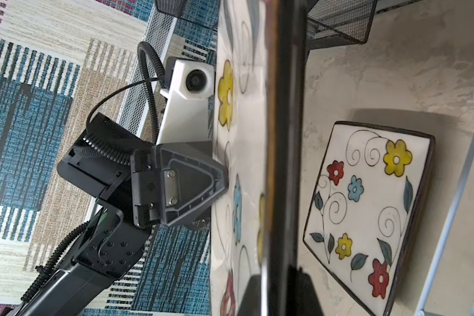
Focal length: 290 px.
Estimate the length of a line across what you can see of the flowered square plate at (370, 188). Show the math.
True size ≈ 21.5 cm
Edge pixels: (342, 285), (388, 127)
Size in the image = sqrt((388 - 342)^2 + (285 - 127)^2) = 165 px
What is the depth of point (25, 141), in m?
0.655
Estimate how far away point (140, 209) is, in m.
0.256
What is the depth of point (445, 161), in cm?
36.1
